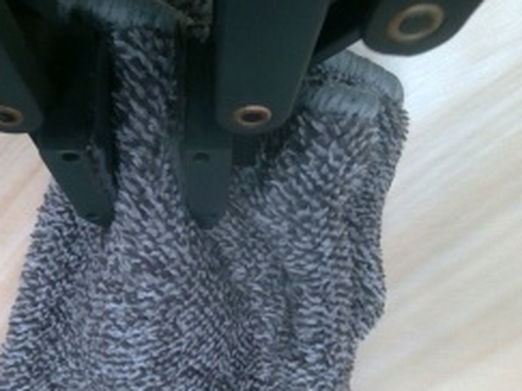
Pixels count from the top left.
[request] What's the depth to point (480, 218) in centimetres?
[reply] around 14.6 centimeters
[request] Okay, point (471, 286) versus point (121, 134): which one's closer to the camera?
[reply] point (121, 134)
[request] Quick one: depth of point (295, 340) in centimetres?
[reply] around 8.9 centimeters
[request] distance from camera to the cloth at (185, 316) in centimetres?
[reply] around 8.1 centimeters
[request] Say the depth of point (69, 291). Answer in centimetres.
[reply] around 8.9 centimeters
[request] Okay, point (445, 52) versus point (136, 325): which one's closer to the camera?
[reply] point (136, 325)
